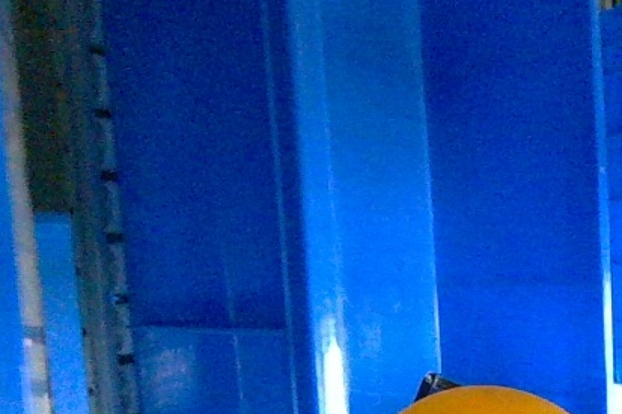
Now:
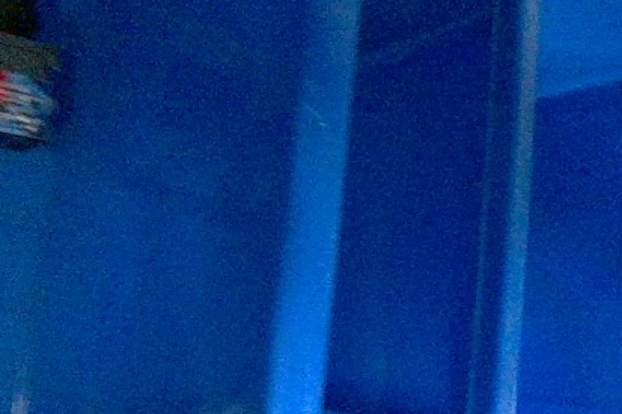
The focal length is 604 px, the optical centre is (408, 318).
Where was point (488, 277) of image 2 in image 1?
[283, 159]
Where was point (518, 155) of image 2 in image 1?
[293, 14]
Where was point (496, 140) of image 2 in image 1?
[267, 0]
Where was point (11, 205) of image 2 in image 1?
out of view
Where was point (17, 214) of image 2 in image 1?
out of view
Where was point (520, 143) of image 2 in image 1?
out of view
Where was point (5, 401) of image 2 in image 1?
out of view
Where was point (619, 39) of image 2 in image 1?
out of view
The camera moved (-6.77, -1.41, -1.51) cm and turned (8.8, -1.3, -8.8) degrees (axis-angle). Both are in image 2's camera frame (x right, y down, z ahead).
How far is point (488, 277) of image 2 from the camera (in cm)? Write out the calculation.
In image 1: (283, 159)
Lens distortion: small
Corrected for the turn = (283, 159) rotated by (-8.8, 1.3, 8.8) degrees = (319, 240)
Parallax in x = 319 − 488 = -169 px
Pixels from centre = 319 − 408 = -89 px
Depth = (focal length × move right − pixels from centre × move ahead) / parallax = (604 × (-6.77) − (-89) × (-1.51)) / (-169) = (-4089.08 − 134.39) / (-169) = -4223.47 / (-169) = 25.0 cm
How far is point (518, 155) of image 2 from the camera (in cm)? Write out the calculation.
In image 1: (293, 14)
Lens distortion: small
Corrected for the turn = (293, 14) rotated by (-8.8, 1.3, 8.8) degrees = (352, 111)
Parallax in x = 352 − 518 = -166 px
Pixels from centre = 352 − 408 = -56 px
Depth = (focal length × move right − pixels from centre × move ahead) / parallax = (604 × (-6.77) − (-56) × (-1.51)) / (-166) = (-4089.08 − 84.56) / (-166) = -4173.64 / (-166) = 25.1 cm
